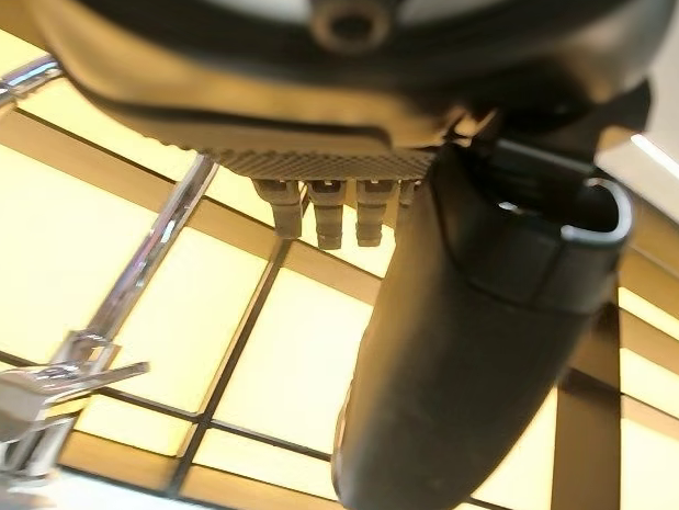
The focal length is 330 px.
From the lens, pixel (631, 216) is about 52mm away.
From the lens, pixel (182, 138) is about 71mm away.
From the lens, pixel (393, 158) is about 64mm away.
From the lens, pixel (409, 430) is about 65mm away.
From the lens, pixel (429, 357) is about 58mm away.
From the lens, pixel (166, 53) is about 55mm away.
